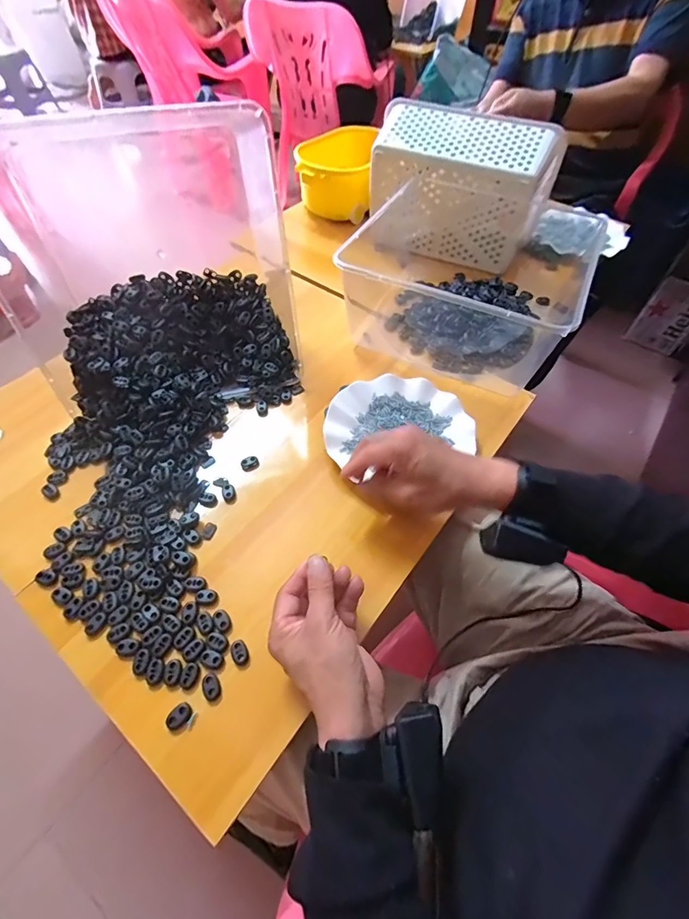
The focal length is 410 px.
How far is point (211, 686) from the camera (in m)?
0.361
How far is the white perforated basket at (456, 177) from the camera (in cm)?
71.1
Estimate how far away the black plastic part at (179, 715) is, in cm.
35.3
